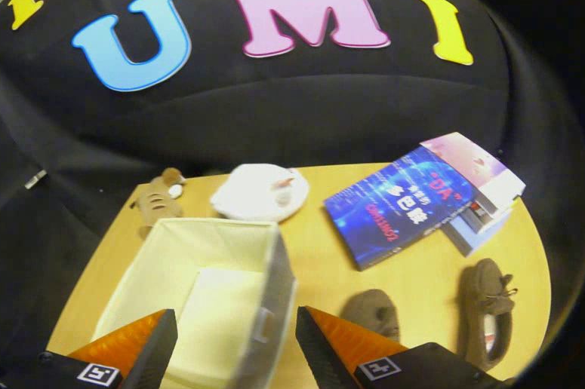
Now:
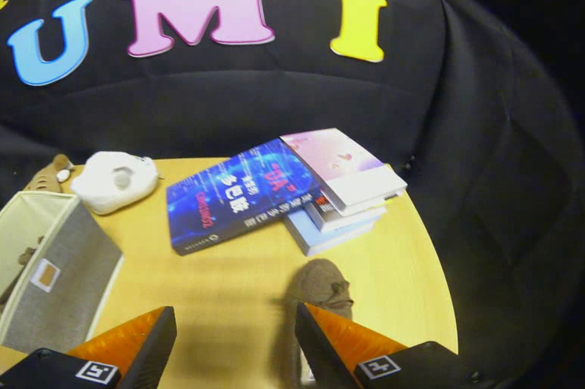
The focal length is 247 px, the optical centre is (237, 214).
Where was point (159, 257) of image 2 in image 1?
[337, 275]
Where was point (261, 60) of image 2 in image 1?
[379, 64]
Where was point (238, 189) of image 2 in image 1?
[409, 200]
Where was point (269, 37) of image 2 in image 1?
[386, 41]
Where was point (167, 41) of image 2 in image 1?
[288, 41]
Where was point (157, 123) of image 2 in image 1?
[283, 129]
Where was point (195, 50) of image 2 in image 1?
[314, 52]
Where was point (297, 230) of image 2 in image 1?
[459, 235]
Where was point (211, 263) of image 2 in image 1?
[391, 275]
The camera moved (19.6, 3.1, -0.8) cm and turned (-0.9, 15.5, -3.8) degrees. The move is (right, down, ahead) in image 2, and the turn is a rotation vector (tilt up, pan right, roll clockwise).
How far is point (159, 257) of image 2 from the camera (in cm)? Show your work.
In image 1: (337, 275)
Lens distortion: too large to triangulate
Estimated depth ≈ 42.7 cm
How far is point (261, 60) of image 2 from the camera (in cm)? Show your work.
In image 1: (379, 64)
Lens distortion: too large to triangulate
Estimated depth ≈ 49.7 cm
